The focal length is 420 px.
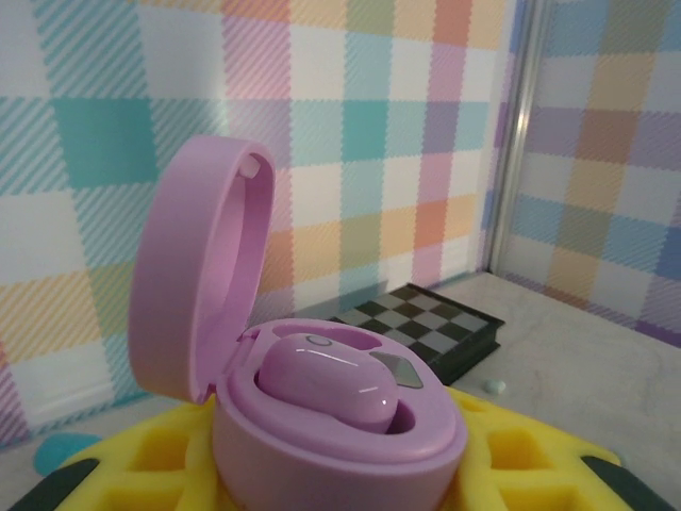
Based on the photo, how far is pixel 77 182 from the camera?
425 mm

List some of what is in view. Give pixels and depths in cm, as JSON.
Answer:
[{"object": "open pink charging case", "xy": [338, 468], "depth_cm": 4.7}]

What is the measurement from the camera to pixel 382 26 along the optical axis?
23.27 inches

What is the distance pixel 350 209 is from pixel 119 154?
33.6 centimetres

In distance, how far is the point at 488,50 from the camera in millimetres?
745

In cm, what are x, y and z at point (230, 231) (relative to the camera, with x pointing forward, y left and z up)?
(8.9, 2.2, 0.5)

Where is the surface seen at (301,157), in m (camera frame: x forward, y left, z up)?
(0.576, 0.045, 0.138)

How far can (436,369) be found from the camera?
512 mm

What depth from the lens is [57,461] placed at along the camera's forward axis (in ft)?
1.22

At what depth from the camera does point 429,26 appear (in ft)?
2.11

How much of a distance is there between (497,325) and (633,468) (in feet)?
0.75

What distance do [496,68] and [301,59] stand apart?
0.43m

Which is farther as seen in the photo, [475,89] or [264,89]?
[475,89]

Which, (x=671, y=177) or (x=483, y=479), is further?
(x=671, y=177)

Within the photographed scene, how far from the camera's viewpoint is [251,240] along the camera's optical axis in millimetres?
96

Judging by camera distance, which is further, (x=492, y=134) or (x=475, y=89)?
(x=492, y=134)

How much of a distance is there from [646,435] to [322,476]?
577mm

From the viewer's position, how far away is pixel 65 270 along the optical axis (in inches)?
17.36
